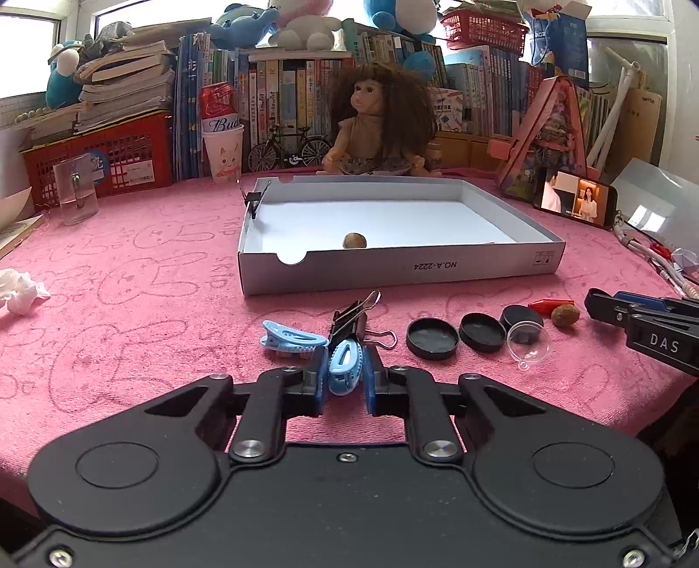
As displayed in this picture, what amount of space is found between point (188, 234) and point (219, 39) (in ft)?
1.581

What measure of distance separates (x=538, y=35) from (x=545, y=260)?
0.775 m

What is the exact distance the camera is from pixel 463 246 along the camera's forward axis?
0.798 feet

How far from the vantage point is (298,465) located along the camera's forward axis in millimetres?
55

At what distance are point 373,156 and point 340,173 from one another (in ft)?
0.246

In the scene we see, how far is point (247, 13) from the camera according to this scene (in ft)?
1.624

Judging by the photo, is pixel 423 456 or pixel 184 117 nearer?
pixel 423 456

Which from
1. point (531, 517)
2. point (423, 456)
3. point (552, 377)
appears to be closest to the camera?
point (531, 517)

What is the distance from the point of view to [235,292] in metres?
0.238

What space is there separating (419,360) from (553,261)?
19.5 centimetres

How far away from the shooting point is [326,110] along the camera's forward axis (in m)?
0.596

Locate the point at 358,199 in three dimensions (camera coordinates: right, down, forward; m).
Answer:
(0.015, -0.105, 0.438)

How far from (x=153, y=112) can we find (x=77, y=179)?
0.190m

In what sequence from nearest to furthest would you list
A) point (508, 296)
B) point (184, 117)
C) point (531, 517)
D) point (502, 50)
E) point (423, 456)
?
1. point (531, 517)
2. point (423, 456)
3. point (508, 296)
4. point (184, 117)
5. point (502, 50)

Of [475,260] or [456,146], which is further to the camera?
[456,146]

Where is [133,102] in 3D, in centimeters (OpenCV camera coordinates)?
(-39.5, -32.0, 43.9)

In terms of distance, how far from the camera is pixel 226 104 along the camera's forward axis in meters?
0.465

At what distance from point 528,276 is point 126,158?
677 millimetres

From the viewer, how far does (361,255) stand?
23.0cm

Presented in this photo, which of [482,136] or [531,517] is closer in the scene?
[531,517]

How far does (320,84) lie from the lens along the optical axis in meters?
0.571

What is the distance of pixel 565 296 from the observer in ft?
0.820

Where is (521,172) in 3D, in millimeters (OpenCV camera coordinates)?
(307, -183, 499)
